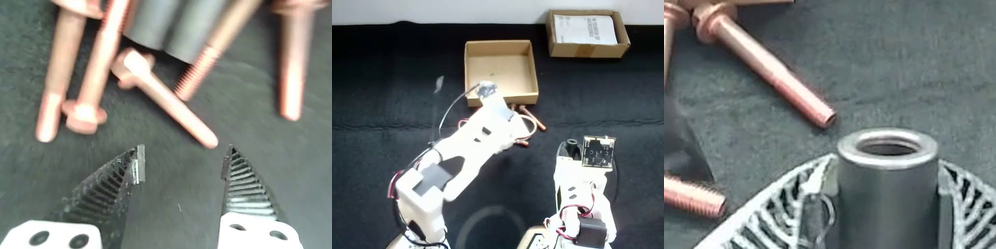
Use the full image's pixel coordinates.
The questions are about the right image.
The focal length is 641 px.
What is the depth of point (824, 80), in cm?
28.2
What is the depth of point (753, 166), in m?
0.257
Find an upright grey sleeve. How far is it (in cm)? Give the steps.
Pixel: (886, 235)
Edges: (837, 230), (938, 238)
Apparent size = √((938 - 837)² + (238 - 230)²) = 101 px
True size ≈ 2.0 cm
Depth = focal length × true size / apparent size = 641 × 2.0 / 101 = 12.7 cm
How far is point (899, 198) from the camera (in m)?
0.117
